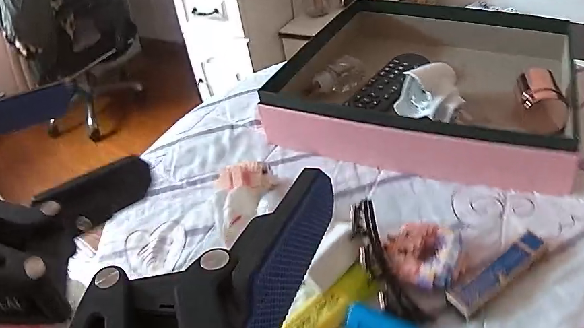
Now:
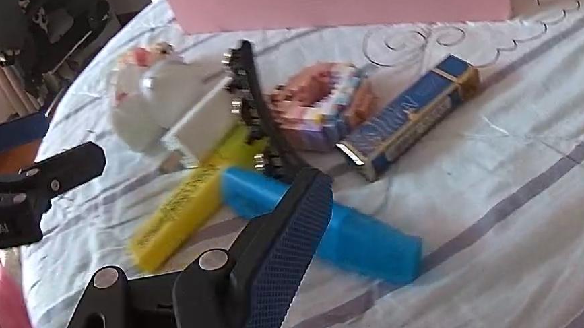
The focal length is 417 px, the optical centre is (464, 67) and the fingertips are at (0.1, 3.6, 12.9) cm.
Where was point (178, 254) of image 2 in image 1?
out of view
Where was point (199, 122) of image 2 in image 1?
[325, 260]
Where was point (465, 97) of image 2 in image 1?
[536, 264]
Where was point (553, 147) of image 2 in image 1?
out of view
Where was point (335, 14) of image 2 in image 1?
[423, 167]
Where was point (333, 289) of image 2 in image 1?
out of view
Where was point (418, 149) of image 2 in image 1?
[502, 301]
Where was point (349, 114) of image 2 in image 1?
[455, 274]
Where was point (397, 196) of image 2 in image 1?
out of view
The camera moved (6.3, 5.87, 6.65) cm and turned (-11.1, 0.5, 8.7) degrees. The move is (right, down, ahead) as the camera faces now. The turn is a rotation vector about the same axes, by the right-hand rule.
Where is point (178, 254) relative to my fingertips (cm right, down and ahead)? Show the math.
In image 1: out of view, so can't triangulate
Estimated depth ≈ 14.8 cm
Right of the camera ≈ -13.6 cm
Down from the camera ≈ 8.9 cm
From the fingertips = (right, down, depth) − fingertips = (-13.6, 8.9, 14.8) − (0.1, 3.6, 12.9) = (-13.7, 5.3, 1.9) cm
Between the fingers? no
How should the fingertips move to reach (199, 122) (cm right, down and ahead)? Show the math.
In image 1: (325, 260)
Lens distortion: too large to triangulate
Estimated depth ≈ 18.0 cm
Right of the camera ≈ -13.5 cm
Down from the camera ≈ 2.8 cm
From the fingertips = (right, down, depth) − fingertips = (-13.5, 2.8, 18.0) − (0.1, 3.6, 12.9) = (-13.6, -0.8, 5.1) cm
Between the fingers? no
